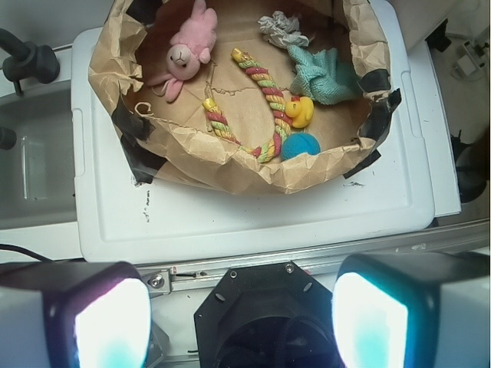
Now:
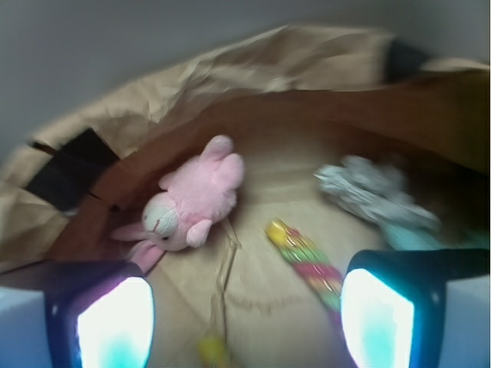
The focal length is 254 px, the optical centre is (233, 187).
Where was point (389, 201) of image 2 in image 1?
[291, 34]
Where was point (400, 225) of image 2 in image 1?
[295, 44]
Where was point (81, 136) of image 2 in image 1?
out of view
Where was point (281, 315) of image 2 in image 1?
[240, 94]
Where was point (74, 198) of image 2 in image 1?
[147, 20]
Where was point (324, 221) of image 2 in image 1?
[260, 49]
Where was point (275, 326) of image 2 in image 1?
[237, 99]
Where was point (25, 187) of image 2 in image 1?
[126, 12]
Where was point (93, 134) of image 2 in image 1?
out of view
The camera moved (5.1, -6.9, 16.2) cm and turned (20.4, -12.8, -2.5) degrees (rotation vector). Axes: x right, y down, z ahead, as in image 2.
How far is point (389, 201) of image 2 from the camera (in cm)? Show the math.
Match in image 1: (291, 34)
Lens distortion: too large to triangulate
Depth by eye ≈ 12.4 cm
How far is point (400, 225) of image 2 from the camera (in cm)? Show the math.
Match in image 1: (295, 44)
Lens distortion: too large to triangulate
Depth by eye ≈ 12.0 cm
